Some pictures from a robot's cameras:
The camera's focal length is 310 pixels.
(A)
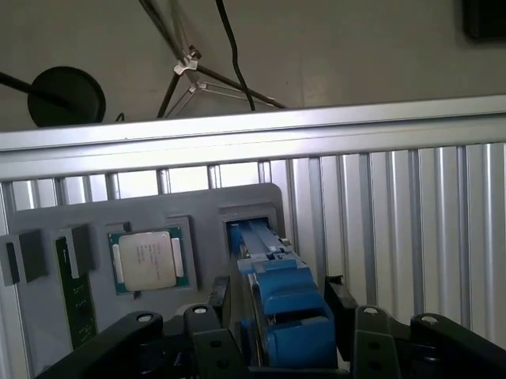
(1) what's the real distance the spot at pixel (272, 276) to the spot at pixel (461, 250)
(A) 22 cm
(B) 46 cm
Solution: A
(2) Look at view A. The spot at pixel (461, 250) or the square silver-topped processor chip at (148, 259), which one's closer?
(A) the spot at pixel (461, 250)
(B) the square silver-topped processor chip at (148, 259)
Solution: B
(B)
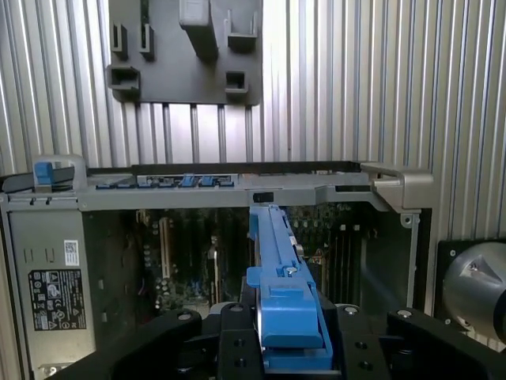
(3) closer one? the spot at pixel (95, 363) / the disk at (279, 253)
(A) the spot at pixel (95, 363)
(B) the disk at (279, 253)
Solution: A
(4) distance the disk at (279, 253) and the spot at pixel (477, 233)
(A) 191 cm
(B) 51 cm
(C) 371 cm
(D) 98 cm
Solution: B
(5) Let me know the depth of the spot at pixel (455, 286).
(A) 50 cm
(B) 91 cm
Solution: A
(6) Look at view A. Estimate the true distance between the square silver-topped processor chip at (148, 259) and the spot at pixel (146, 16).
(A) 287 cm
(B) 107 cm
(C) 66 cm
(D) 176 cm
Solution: B
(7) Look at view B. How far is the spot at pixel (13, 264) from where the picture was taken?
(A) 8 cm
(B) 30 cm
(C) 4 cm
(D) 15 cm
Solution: B
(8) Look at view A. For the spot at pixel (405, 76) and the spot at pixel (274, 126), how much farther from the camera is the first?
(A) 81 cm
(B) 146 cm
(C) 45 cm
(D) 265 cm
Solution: A
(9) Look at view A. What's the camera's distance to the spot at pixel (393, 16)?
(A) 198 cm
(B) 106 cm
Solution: B
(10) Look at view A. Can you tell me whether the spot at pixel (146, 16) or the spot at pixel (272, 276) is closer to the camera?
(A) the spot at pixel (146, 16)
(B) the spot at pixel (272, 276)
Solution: B
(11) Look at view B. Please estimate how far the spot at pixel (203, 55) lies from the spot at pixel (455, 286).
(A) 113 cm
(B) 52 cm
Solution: B
